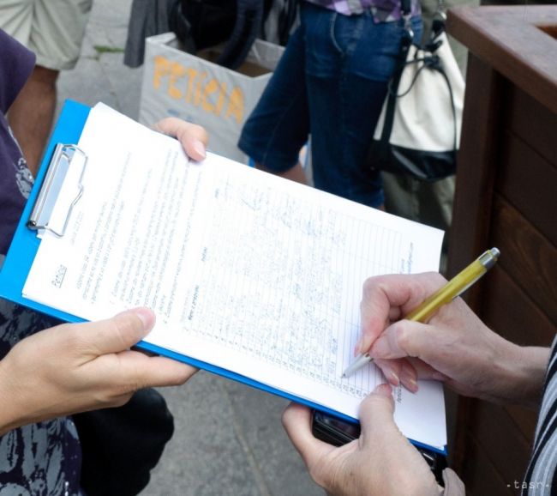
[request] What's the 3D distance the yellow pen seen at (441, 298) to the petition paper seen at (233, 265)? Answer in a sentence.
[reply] I get 5.9 inches.
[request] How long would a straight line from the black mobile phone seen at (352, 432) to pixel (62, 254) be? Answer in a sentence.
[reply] They're about 9.2 inches apart.
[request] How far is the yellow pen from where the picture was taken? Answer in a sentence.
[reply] The yellow pen sits about 32.5 inches away.
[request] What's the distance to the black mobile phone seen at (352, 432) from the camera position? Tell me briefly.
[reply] Close to 32.0 inches.
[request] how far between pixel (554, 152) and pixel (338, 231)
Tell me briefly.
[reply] Best guess: 8.2 inches.
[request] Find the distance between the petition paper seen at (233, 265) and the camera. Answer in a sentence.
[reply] I'd say 33.2 inches.
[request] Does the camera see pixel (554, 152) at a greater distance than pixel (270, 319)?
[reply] Yes.
